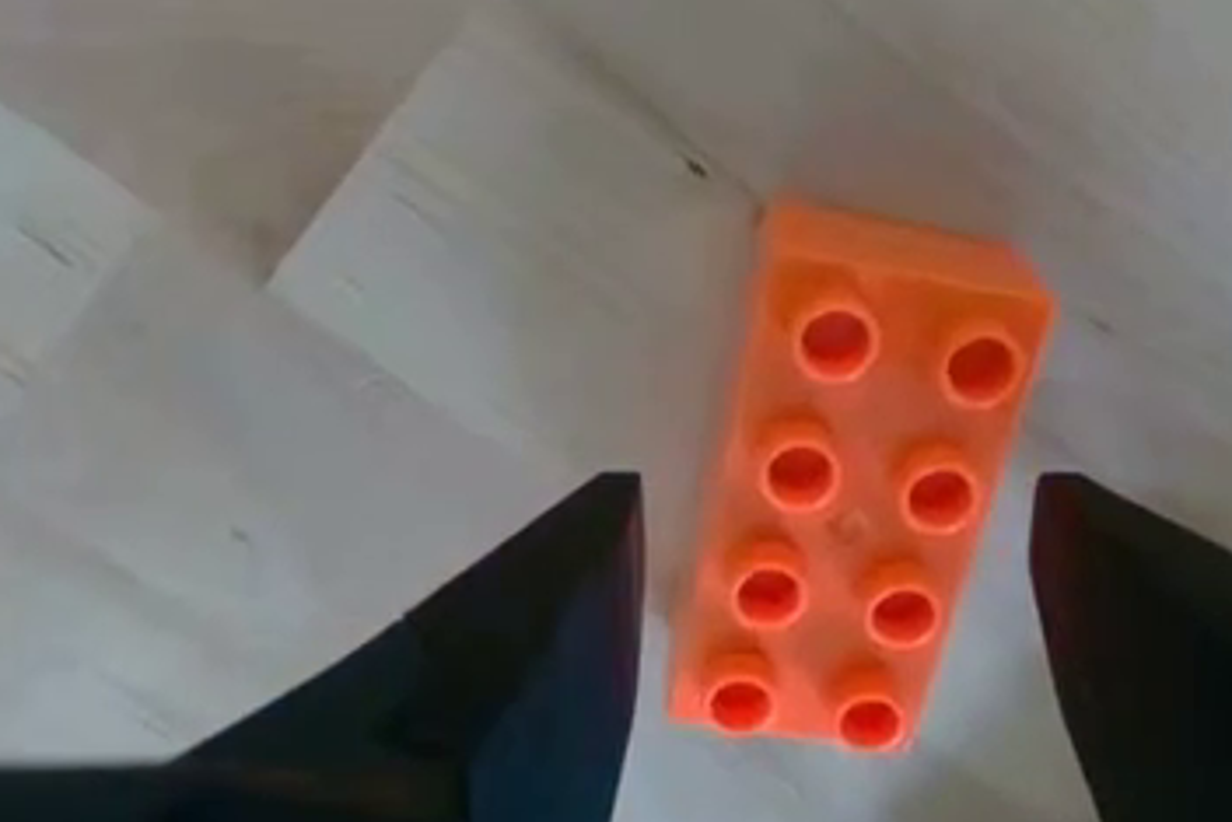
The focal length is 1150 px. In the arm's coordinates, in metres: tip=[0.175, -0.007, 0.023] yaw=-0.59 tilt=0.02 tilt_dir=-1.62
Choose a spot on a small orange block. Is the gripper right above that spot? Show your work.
Small orange block: pixel (904, 313)
Going straight down, the gripper lands at: (840, 412)
Offset right in the image ~ 0.007 m
Offset up in the image ~ 0.012 m
Image right, in the arm's axes = (cos(yaw), sin(yaw)) = (cos(-0.59), sin(-0.59)) = (0.831, -0.556)
Image up, in the arm's axes = (-sin(yaw), cos(yaw)) = (0.556, 0.831)
Move = offset right * image right + offset up * image up = 0.007 * (0.831, -0.556) + 0.012 * (0.556, 0.831) = (0.012, 0.006) m
New position = tip + move = (0.175, -0.007) + (0.012, 0.006) = (0.187, -0.001) m
Distance to move = sqrt(0.012**2 + 0.006**2) = 0.013 m
Lined up (within 0.02 m)? 0.013 < 0.02, so yes
